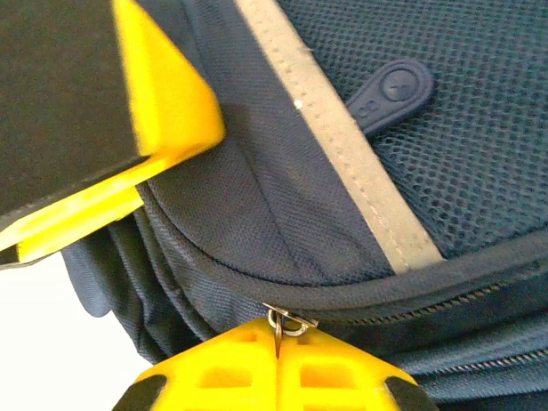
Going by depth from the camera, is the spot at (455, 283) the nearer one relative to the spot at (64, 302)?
yes
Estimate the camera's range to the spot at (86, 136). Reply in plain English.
From where the picture was taken, the spot at (86, 136) is about 6.2 centimetres away.
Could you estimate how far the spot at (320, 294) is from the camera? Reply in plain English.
The distance between the camera and the spot at (320, 294) comes out to 7.4 centimetres.
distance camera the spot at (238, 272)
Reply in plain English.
The spot at (238, 272) is at a depth of 8.3 centimetres.
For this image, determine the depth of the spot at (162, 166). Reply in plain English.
The camera sees the spot at (162, 166) at a depth of 7.2 centimetres.
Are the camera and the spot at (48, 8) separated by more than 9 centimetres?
no
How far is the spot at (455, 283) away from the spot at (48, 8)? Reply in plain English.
The segment joining the spot at (455, 283) and the spot at (48, 8) has a length of 9.1 centimetres.
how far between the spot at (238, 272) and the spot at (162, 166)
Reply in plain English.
In the real scene, the spot at (238, 272) and the spot at (162, 166) are separated by 3.0 centimetres, point to point.
